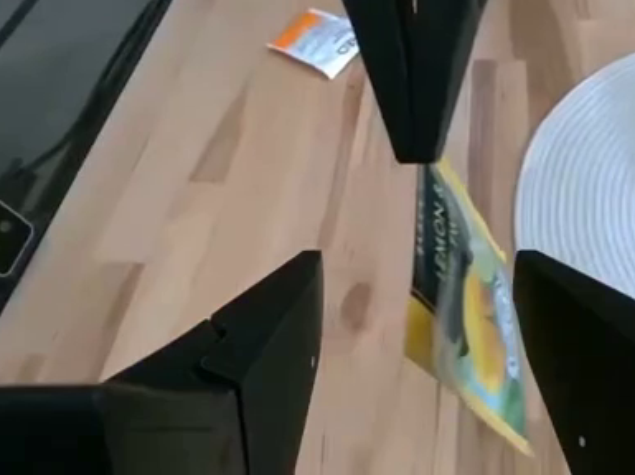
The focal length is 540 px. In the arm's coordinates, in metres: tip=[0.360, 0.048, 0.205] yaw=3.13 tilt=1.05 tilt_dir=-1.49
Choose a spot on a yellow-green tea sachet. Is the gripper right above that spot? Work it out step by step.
Yellow-green tea sachet: pixel (465, 300)
Going straight down, the gripper lands at: (431, 287)
Offset right in the picture ≈ 0.007 m
Offset up in the picture ≈ 0.004 m
Picture right, in the arm's axes = (cos(yaw), sin(yaw)) = (cos(3.13), sin(3.13)) = (-1.000, 0.012)
Picture up, in the arm's axes = (-sin(yaw), cos(yaw)) = (-0.012, -1.000)
Move = offset right × picture right + offset up × picture up = 0.007 × (-1.000, 0.012) + 0.004 × (-0.012, -1.000) = (-0.007, -0.004) m
Goal = tip + move = (0.360, 0.048) + (-0.007, -0.004) = (0.353, 0.044) m
Distance to move = √((-0.007)² + (-0.004)²) = 0.008 m
Lined up (within 0.02 m)? 0.008 < 0.02, so yes
